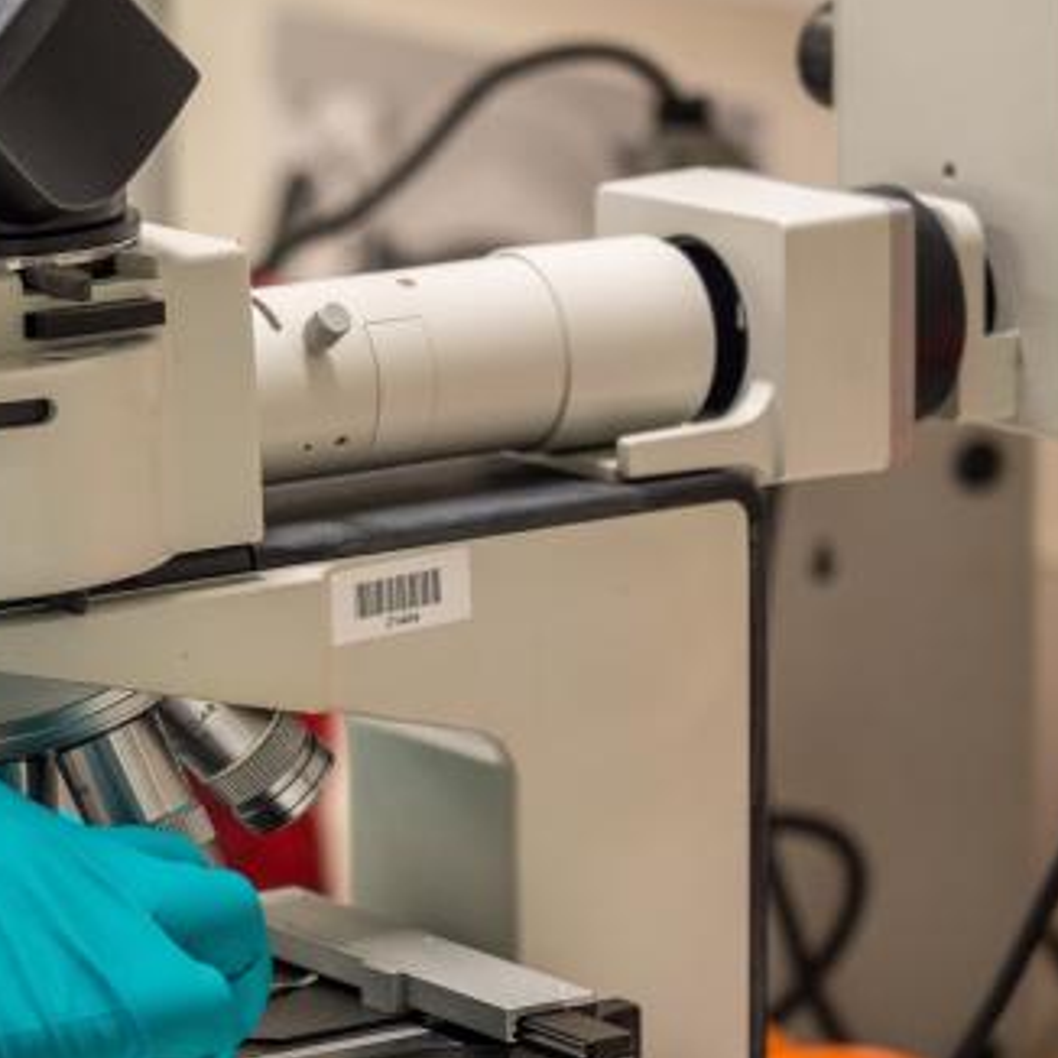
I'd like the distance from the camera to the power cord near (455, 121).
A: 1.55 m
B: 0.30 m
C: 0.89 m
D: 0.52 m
A
